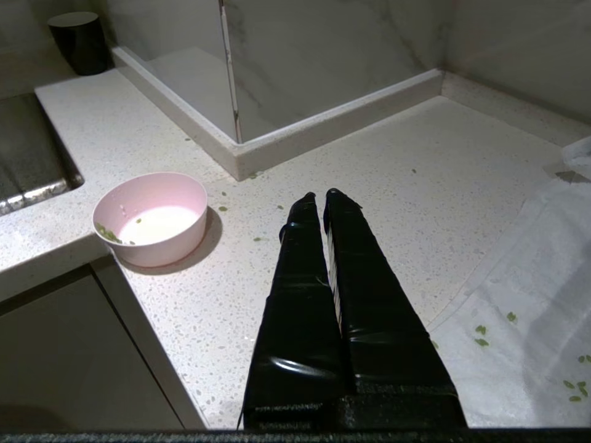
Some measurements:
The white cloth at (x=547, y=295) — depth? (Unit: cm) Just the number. 37.8
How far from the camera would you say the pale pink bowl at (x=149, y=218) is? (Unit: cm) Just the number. 47.6
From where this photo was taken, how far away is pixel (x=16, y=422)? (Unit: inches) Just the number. 22.6
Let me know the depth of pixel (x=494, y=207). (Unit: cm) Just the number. 47.6
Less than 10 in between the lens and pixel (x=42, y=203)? No.
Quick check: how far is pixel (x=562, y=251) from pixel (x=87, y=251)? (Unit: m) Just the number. 0.531
